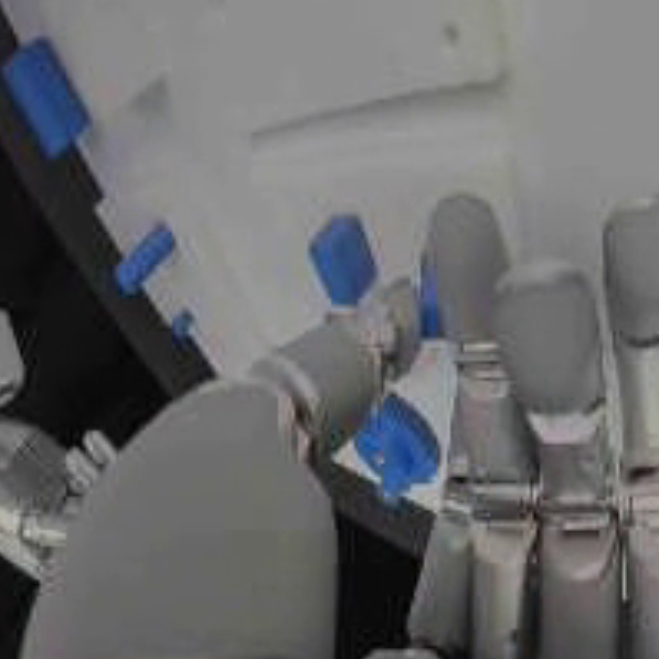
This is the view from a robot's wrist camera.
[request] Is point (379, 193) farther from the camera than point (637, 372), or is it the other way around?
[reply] Point (379, 193)
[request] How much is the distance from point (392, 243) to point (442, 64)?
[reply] Approximately 56 millimeters
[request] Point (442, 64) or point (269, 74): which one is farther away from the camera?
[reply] Point (269, 74)
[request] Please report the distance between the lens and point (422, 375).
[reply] Approximately 200 millimeters
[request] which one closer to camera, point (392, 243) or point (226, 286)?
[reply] Point (392, 243)
